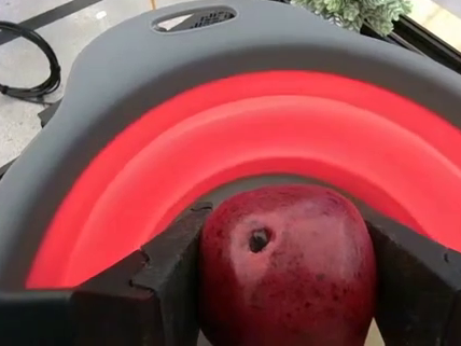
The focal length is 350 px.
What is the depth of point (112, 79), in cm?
10.9
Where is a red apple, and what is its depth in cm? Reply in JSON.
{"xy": [289, 265], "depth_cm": 7.5}
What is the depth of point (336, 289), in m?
0.074
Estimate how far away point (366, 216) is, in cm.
9.4
